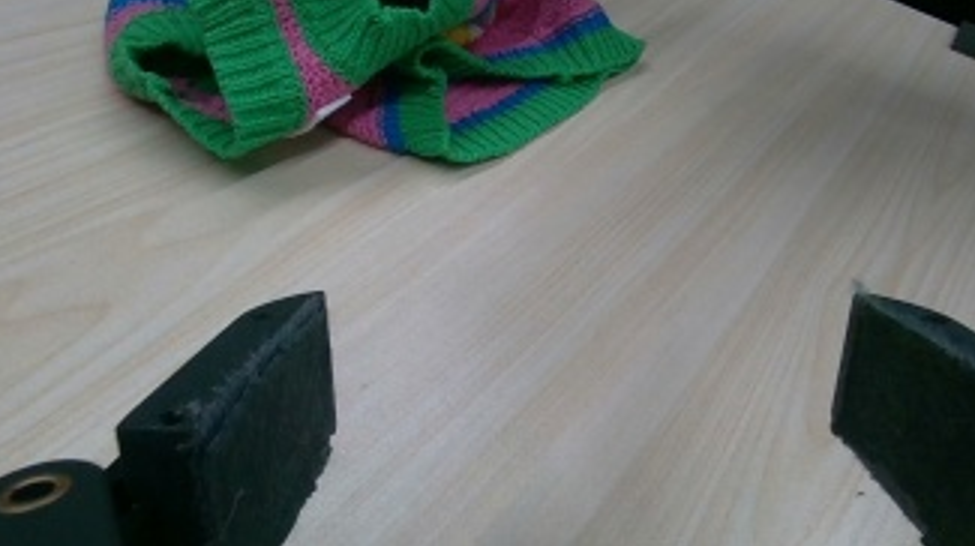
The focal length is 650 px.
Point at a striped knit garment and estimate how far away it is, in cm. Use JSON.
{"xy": [256, 40], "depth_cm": 19.1}
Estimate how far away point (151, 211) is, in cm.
19.3
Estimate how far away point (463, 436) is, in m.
0.16
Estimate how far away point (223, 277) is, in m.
0.18
